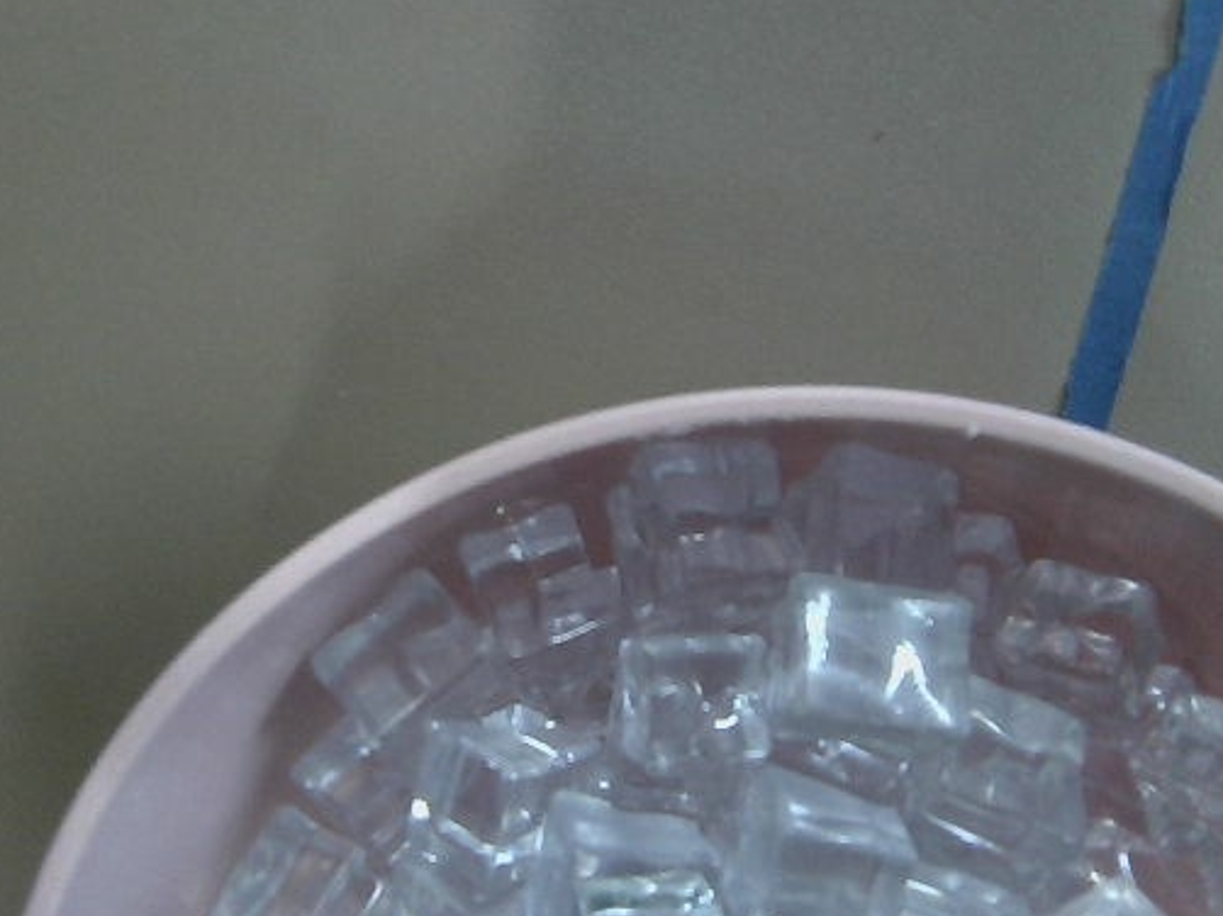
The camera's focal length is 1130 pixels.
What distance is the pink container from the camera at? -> 16 centimeters
